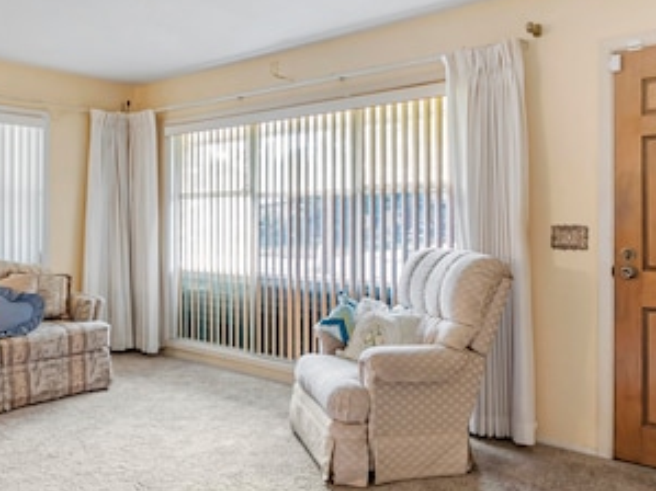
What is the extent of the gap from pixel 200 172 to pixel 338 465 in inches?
130

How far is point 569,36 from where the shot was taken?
3836 mm

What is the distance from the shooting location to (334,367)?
362cm

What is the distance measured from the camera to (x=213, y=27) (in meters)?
4.46

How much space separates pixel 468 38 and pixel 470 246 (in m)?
1.27

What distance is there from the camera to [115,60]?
17.3 feet

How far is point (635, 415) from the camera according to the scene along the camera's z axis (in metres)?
3.69

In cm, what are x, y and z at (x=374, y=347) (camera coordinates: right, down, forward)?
(22, 52, 355)

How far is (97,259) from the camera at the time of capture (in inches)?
230

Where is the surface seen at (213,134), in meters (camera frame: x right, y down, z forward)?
(-0.99, -0.95, 5.71)

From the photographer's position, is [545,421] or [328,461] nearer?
[328,461]

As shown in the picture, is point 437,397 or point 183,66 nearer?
point 437,397

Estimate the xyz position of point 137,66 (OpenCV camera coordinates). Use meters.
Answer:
(-1.61, -1.50, 5.51)

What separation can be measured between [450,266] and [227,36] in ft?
7.61

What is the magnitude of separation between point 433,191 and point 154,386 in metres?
2.44

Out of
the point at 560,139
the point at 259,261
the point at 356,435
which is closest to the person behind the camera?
the point at 356,435

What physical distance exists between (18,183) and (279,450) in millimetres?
3278

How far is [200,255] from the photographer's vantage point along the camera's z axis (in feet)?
19.2

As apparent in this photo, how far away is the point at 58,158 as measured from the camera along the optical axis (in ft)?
18.5

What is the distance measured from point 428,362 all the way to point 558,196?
1.29 meters

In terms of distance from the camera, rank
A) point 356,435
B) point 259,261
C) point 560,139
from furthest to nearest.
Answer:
point 259,261, point 560,139, point 356,435

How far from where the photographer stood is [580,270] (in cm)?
384
